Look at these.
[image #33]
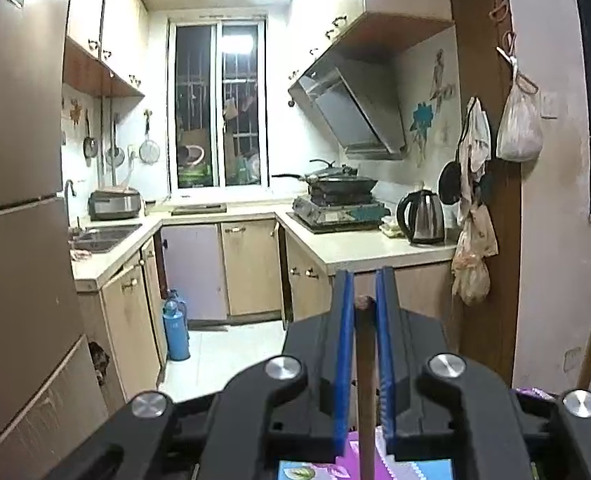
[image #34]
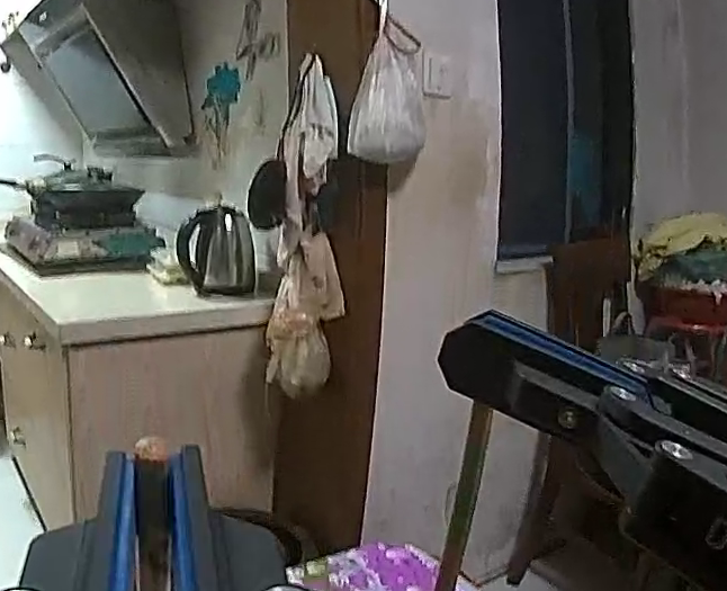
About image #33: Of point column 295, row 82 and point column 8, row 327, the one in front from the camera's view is point column 8, row 327.
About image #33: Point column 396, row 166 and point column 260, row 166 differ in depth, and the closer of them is point column 396, row 166.
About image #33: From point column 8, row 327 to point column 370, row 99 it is 1.82 m.
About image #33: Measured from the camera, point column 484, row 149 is 1.25 m away.
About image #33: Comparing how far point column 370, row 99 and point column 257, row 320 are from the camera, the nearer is point column 370, row 99.
